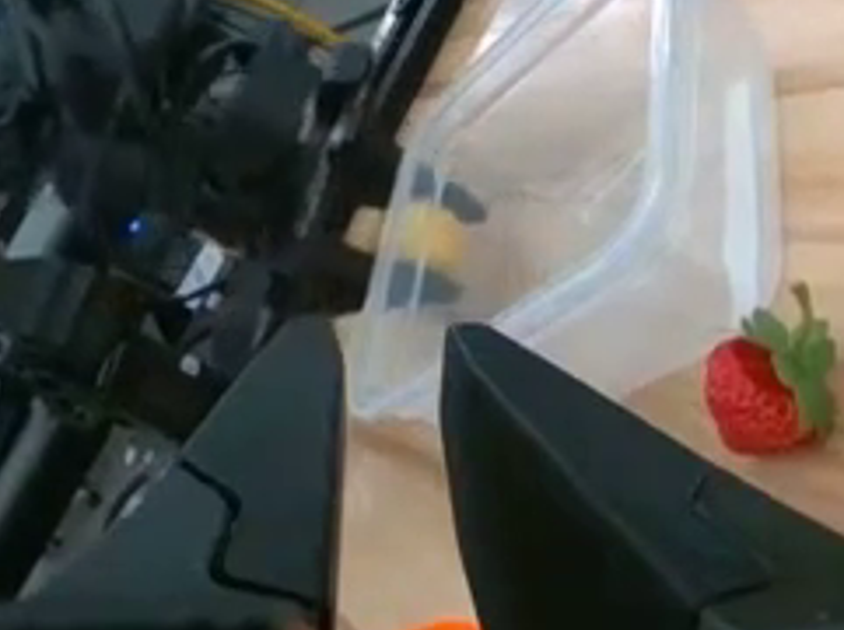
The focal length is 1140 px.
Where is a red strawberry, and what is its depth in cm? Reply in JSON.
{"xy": [768, 397], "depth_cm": 30.4}
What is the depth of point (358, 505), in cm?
54.5
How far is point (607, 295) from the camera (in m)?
0.324
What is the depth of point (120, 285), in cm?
75.8
